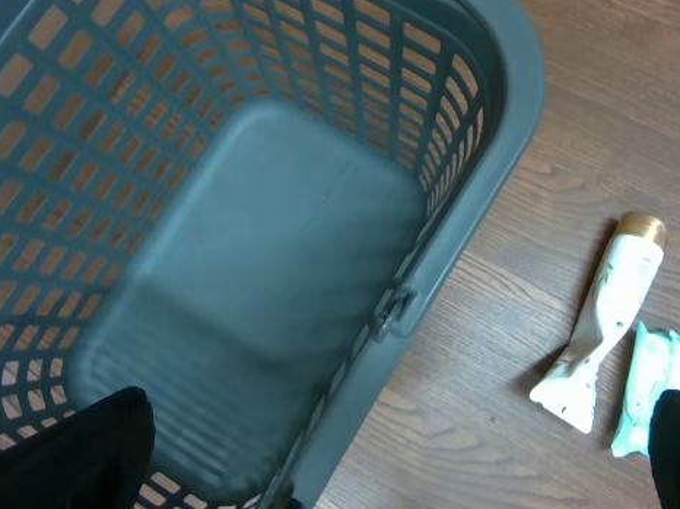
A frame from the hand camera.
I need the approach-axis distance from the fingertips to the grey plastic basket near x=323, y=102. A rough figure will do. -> 398 millimeters
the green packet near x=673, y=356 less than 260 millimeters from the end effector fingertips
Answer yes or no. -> no
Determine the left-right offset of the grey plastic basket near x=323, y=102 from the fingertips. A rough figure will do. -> 70 millimeters to the left
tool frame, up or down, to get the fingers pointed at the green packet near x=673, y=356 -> down
